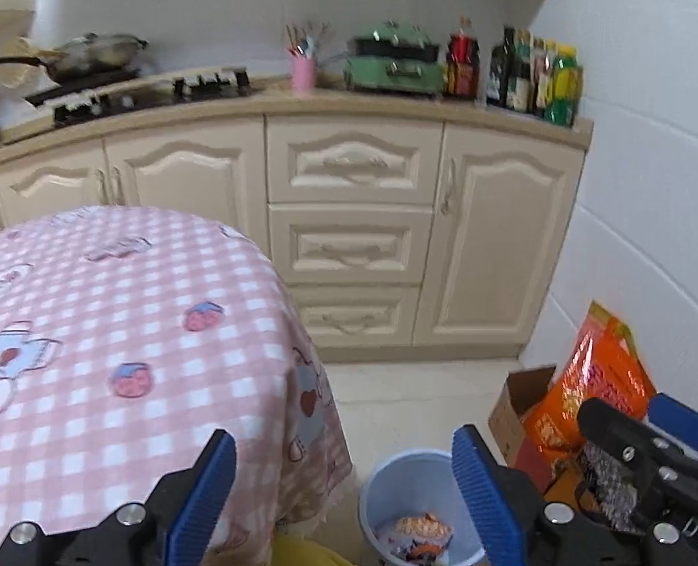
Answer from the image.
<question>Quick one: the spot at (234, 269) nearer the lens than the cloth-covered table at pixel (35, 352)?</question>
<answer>no</answer>
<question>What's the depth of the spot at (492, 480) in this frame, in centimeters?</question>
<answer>around 8.4cm</answer>
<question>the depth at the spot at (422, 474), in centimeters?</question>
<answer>around 68.9cm</answer>
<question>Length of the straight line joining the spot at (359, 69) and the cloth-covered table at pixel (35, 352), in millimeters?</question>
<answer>around 967mm</answer>
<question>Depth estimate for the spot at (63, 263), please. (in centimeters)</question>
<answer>around 31.4cm</answer>
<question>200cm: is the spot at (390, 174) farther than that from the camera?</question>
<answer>no</answer>
